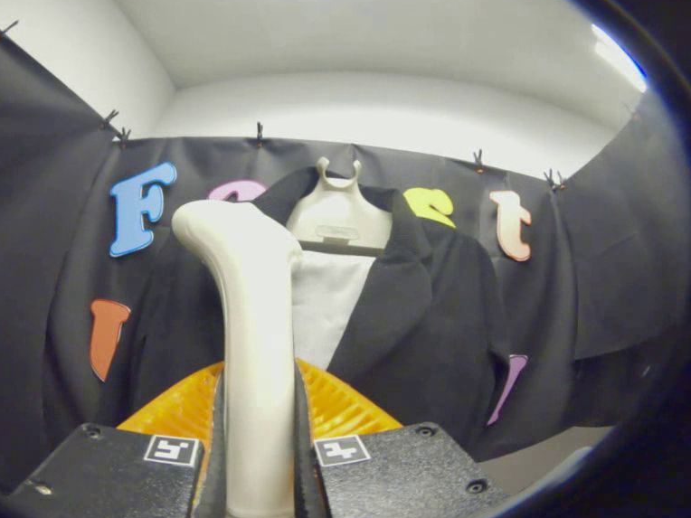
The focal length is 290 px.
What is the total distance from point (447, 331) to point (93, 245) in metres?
0.950

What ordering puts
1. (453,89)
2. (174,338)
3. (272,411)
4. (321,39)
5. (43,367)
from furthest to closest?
(453,89) > (321,39) > (43,367) > (174,338) > (272,411)

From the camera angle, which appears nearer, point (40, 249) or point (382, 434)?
point (382, 434)

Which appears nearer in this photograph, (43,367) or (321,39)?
(43,367)

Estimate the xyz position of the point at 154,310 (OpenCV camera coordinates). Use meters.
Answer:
(-0.178, 0.060, 0.230)

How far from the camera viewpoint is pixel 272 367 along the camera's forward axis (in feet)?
0.346

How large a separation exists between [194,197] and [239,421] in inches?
35.26

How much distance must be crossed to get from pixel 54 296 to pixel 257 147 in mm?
904

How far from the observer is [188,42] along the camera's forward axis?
4.275 feet

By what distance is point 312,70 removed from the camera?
1.751 m

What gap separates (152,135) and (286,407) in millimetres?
2288

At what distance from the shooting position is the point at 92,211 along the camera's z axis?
663 millimetres

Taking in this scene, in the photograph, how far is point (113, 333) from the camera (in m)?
0.583

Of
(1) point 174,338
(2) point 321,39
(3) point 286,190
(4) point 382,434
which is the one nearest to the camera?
(4) point 382,434

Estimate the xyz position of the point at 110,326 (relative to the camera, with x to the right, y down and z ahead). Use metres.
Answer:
(-0.622, 0.233, 0.587)

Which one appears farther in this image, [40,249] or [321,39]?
[321,39]

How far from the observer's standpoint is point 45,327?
1.519 feet

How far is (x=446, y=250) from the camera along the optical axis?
323 millimetres

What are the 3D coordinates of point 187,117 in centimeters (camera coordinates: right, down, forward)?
(-106.0, -117.3, 162.2)

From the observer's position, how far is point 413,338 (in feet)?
0.832

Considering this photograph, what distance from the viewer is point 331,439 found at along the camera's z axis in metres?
0.068

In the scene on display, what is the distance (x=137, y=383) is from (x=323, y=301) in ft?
0.651

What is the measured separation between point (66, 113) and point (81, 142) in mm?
145
